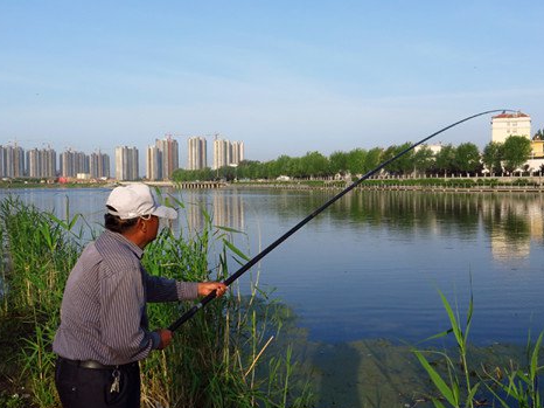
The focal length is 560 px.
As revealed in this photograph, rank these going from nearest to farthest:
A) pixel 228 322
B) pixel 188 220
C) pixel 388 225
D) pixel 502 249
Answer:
1. pixel 228 322
2. pixel 188 220
3. pixel 502 249
4. pixel 388 225

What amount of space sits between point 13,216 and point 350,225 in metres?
20.4

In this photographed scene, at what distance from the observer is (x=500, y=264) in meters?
15.7

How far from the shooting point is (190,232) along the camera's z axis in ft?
18.3

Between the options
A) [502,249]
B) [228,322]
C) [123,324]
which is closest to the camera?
[123,324]

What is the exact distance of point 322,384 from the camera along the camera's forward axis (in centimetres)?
655

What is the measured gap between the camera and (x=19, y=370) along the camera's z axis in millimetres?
5951

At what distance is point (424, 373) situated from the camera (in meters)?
6.89

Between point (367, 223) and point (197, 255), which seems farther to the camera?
point (367, 223)

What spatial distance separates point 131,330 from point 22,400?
3206 mm

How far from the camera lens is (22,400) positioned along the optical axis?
5085mm

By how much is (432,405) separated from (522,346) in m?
2.89

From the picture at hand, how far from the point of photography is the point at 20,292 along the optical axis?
8521 mm

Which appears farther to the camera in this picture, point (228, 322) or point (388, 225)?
point (388, 225)

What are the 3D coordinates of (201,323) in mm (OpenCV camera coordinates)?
(-583, 987, 4670)

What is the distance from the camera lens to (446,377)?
6757 millimetres

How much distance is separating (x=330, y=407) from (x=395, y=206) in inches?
1649

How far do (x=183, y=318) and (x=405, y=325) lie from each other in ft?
22.9

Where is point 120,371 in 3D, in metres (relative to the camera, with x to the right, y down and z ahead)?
(-0.71, 0.78, 2.67)

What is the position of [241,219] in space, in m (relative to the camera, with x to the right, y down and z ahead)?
(-1.70, 0.84, 30.89)

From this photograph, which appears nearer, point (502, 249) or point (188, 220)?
point (188, 220)

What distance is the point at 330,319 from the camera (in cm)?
1001

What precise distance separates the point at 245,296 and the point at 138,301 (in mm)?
9030
